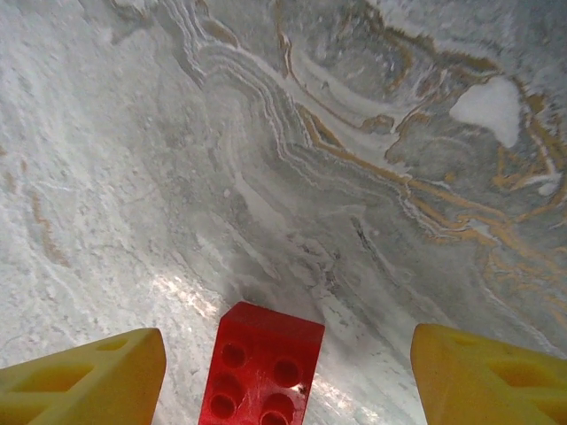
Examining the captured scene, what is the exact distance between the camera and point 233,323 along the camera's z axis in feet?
0.346

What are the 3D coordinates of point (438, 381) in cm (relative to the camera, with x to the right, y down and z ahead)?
(3.6, 3.9, 7.9)

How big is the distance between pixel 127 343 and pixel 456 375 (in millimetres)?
73

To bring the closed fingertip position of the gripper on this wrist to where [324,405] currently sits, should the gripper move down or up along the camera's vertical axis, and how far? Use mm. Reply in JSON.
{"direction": "down", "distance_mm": 32}

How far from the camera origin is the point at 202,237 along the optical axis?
0.126 m

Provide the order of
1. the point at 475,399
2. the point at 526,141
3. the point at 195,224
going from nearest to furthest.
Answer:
the point at 475,399 < the point at 526,141 < the point at 195,224

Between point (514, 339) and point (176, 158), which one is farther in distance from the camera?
point (176, 158)

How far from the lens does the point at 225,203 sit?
124 mm

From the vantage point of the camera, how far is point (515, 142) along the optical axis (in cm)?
10.5

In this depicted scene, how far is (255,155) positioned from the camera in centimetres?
12.1

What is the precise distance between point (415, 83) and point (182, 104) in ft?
0.266

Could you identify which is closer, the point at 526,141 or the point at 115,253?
the point at 526,141

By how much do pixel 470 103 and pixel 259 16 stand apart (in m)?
0.076

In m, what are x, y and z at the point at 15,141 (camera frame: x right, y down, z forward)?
(-0.111, -0.030, 0.141)

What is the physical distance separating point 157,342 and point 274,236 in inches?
1.96

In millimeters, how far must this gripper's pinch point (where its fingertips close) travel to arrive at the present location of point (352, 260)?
37

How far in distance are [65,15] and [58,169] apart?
60 mm

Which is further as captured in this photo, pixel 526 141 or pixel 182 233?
pixel 182 233

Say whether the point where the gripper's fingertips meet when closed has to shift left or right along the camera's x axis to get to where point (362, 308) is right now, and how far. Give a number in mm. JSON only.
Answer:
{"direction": "right", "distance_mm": 25}

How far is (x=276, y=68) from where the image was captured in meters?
0.119

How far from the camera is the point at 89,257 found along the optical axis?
13.6 centimetres

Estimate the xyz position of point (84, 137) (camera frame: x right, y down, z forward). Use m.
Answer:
(-0.078, -0.030, 0.134)

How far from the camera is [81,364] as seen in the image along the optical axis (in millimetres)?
71

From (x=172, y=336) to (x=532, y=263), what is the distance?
12.5cm

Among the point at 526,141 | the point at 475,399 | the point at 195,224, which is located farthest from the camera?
the point at 195,224

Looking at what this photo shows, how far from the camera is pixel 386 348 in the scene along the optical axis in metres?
0.114

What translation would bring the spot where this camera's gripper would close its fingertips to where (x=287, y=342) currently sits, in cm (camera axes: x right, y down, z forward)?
(0.0, 0.3, 0.9)
